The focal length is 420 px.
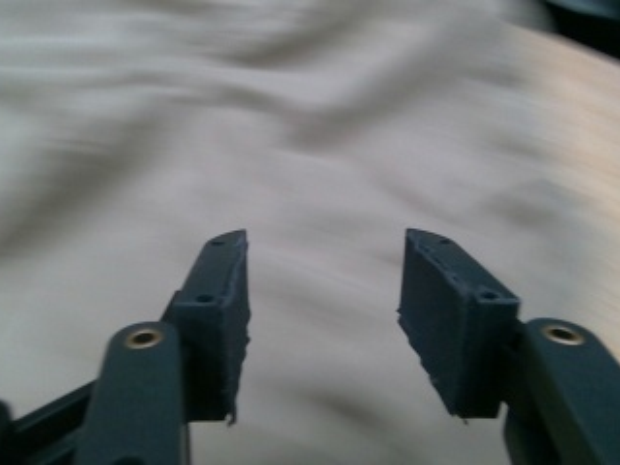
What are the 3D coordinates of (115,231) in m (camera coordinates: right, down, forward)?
(-0.097, 0.000, 0.203)

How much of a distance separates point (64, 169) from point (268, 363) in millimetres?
151

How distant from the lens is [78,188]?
0.702 ft

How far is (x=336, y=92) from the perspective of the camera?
0.312 m

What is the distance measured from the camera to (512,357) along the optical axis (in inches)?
2.96

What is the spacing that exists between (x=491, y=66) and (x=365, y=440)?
0.342 metres

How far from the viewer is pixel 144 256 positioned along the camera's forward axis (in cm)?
19.9

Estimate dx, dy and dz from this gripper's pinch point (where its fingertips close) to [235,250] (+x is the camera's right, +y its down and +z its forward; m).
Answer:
(-0.020, -0.004, -0.018)

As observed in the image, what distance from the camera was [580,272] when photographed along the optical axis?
0.252 metres

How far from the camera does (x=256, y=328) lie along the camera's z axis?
19.0 centimetres

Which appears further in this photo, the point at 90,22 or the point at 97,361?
the point at 90,22

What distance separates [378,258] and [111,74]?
21.2 cm

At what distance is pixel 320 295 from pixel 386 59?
0.775 feet

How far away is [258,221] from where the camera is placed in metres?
0.226

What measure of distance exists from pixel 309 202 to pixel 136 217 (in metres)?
0.094

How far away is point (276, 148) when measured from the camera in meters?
0.262

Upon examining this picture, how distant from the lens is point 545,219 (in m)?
0.273

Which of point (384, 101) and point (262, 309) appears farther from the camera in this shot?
point (384, 101)

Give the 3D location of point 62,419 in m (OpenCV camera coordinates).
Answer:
(-0.039, 0.029, 0.063)

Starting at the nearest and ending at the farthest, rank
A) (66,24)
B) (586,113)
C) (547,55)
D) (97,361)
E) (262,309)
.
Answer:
(97,361)
(262,309)
(66,24)
(586,113)
(547,55)

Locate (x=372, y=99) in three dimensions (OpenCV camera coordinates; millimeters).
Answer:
(46, -98, 314)

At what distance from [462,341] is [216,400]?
4.6 centimetres

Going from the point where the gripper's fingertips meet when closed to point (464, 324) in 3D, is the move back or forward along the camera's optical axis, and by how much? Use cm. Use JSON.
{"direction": "back", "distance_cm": 3.5}

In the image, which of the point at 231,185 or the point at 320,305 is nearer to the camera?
the point at 320,305

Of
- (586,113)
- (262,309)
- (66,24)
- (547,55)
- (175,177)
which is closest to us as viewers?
(262,309)

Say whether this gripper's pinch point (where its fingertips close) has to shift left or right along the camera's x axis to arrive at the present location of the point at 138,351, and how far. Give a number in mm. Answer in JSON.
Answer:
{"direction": "left", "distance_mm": 30}

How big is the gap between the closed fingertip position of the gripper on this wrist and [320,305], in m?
0.095
